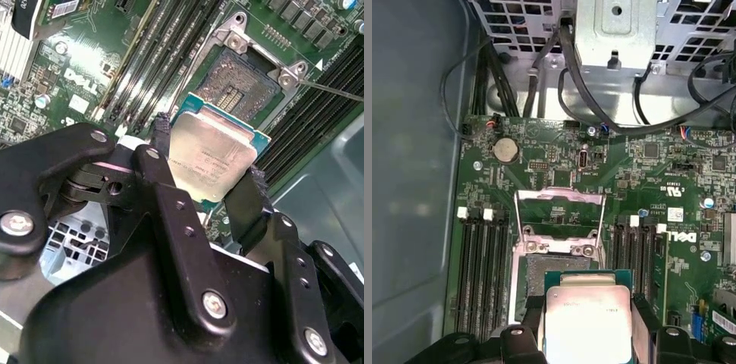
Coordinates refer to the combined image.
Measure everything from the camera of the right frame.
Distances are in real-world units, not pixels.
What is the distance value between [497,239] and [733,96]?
0.232 metres

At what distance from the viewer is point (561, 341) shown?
0.478ft

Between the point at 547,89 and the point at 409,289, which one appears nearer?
the point at 409,289

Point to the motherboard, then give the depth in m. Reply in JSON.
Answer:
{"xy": [558, 162], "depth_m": 0.256}

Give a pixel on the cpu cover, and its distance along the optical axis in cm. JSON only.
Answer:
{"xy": [558, 194], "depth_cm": 24.3}

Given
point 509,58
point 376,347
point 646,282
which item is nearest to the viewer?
point 376,347

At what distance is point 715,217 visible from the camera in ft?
0.796

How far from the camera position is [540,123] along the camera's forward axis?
0.261 m

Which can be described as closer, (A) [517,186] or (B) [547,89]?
(A) [517,186]

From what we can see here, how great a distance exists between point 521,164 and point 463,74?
92 millimetres

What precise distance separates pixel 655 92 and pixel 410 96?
20.1 centimetres

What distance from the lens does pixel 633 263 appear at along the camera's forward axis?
0.239 m

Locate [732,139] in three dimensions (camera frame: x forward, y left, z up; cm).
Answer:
(24.9, -15.3, 3.7)

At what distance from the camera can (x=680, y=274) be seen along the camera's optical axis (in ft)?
0.788

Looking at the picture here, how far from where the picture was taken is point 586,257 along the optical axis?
24.2 centimetres

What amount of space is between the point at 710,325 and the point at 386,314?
8.48 inches

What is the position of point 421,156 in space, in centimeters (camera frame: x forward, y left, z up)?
(20.4, 8.8, 1.7)

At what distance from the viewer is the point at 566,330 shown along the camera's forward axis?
14.6 centimetres

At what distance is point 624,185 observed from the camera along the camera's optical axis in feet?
0.818
